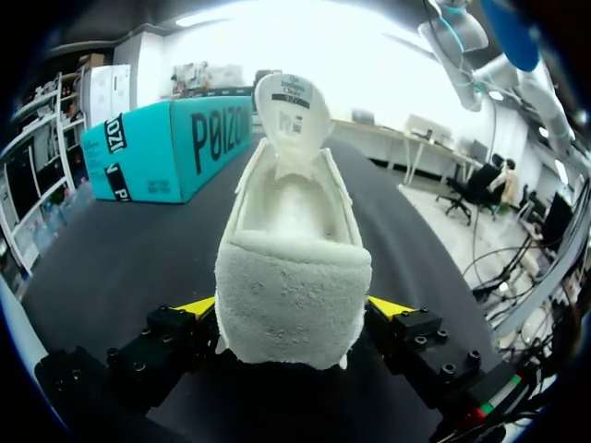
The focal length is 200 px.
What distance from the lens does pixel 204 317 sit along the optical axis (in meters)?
0.081

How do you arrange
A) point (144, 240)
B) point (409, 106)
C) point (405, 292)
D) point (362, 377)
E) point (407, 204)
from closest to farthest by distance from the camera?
point (362, 377) → point (405, 292) → point (144, 240) → point (407, 204) → point (409, 106)

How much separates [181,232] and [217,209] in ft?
0.211

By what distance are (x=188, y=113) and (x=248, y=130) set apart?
0.326 metres

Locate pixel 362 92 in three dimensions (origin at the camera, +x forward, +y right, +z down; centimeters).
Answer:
(232.0, 99.6, -203.8)

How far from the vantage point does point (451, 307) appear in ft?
0.496

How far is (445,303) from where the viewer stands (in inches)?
6.16

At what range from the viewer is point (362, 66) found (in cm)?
205.7

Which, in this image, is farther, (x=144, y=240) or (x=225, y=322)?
(x=144, y=240)

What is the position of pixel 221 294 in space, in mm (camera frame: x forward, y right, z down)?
(65, -28, 25)

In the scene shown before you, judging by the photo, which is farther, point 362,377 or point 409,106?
point 409,106

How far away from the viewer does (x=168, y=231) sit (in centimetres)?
21.0

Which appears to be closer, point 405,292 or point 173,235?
point 405,292

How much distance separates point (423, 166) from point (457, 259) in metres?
2.482

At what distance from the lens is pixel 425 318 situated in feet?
0.219

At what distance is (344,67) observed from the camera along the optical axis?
6.877ft

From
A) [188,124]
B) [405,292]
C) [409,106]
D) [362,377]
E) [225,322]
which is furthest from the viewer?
[409,106]

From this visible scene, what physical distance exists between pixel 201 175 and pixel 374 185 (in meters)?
0.335

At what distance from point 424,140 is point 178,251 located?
10.441ft

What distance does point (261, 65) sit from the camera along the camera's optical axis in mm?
2085

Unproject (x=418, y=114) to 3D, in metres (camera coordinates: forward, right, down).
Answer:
(2.434, 2.081, -1.915)

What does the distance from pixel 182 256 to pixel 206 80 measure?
132.47 inches

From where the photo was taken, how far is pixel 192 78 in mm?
2144
